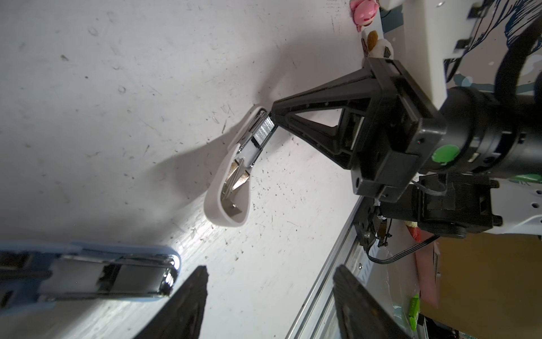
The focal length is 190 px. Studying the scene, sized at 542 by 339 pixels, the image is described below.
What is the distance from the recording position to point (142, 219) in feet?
0.378

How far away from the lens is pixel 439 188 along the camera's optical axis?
0.283m

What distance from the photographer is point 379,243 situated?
1.294ft

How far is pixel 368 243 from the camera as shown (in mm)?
330

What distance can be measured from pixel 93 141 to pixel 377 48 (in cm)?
43.0

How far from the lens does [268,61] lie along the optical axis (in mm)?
189

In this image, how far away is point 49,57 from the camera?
90 mm

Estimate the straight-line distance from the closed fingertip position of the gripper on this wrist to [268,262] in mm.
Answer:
99

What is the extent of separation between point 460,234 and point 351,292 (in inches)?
12.16

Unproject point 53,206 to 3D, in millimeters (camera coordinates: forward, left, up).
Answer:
(91, 103, -19)

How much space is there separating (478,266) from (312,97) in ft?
3.111

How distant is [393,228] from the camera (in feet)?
1.473

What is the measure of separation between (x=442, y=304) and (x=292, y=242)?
107.1 centimetres

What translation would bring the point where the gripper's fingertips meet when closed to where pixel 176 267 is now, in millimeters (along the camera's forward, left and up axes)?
(24, 57, -8)

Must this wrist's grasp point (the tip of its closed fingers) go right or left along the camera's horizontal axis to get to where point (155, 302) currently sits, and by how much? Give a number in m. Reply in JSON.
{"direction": "left", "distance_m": 0.071}

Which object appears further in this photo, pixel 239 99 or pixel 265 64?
pixel 265 64

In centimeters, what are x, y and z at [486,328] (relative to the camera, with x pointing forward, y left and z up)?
(76.8, -87.3, -61.4)

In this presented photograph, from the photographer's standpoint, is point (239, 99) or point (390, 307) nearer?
point (239, 99)

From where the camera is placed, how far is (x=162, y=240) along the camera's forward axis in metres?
0.123

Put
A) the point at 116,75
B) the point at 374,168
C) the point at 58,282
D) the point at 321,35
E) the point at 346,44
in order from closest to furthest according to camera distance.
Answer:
the point at 58,282
the point at 116,75
the point at 374,168
the point at 321,35
the point at 346,44

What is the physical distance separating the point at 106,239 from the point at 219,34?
152 mm

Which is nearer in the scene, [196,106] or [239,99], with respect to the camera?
[196,106]

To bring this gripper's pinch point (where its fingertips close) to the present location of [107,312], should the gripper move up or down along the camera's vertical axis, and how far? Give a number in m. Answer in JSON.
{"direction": "down", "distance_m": 0.024}

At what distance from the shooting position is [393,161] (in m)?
0.116

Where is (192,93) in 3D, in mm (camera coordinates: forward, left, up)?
(137, 55, 48)

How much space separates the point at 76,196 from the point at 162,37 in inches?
3.95

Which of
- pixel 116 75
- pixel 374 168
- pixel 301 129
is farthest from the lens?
pixel 301 129
